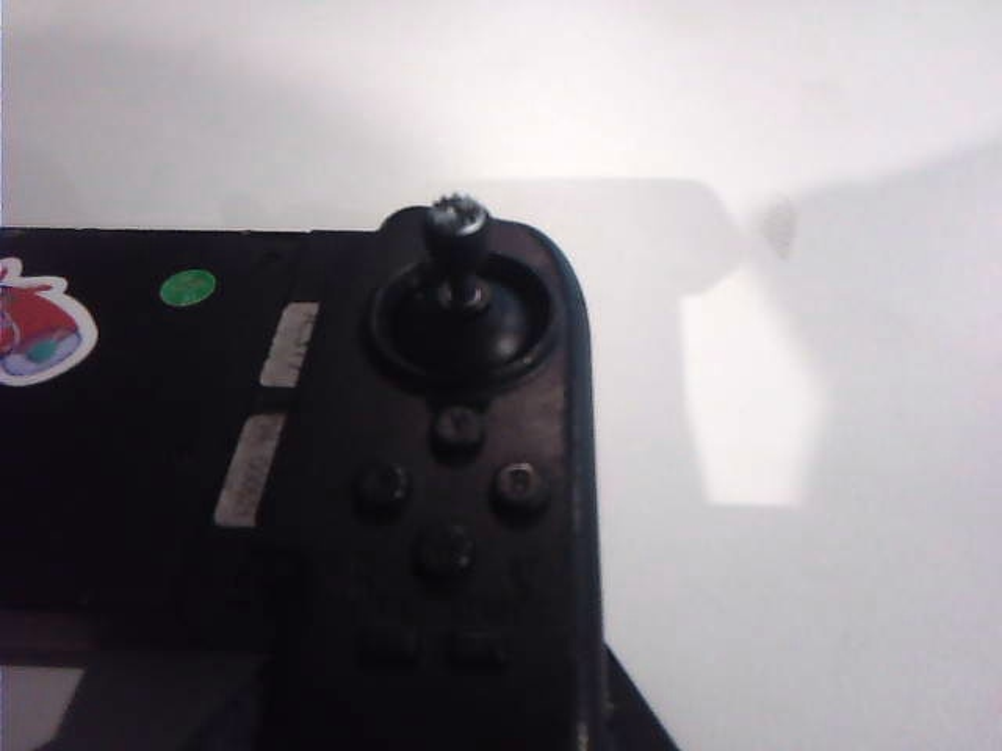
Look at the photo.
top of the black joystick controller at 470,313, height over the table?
6.2 cm

